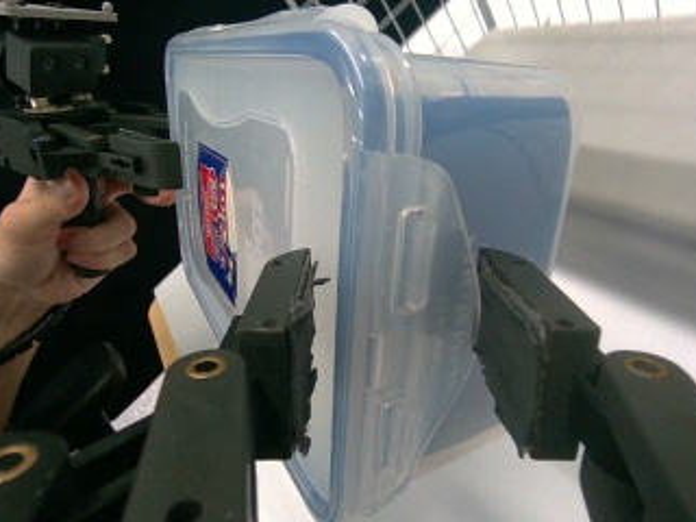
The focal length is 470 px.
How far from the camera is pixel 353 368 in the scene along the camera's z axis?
99 millimetres

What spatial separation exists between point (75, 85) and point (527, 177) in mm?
266

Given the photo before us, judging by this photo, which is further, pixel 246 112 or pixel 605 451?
pixel 246 112

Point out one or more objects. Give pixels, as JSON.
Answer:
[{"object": "container", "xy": [329, 164]}]

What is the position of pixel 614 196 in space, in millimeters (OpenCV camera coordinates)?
(141, -34, 248)

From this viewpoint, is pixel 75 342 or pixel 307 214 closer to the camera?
pixel 307 214

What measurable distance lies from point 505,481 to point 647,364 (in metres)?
0.165

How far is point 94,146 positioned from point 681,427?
25.1cm

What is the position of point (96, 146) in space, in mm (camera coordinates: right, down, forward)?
(-123, -56, 231)

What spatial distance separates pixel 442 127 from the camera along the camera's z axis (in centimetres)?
9.6

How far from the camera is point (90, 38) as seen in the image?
0.891ft

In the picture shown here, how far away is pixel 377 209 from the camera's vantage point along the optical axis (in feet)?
0.299

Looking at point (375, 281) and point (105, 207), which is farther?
point (105, 207)

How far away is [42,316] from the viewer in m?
0.330

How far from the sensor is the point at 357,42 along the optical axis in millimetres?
90

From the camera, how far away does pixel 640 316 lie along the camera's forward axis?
217 mm

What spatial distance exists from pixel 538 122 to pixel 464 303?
4.6 centimetres

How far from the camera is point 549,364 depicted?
0.073 m
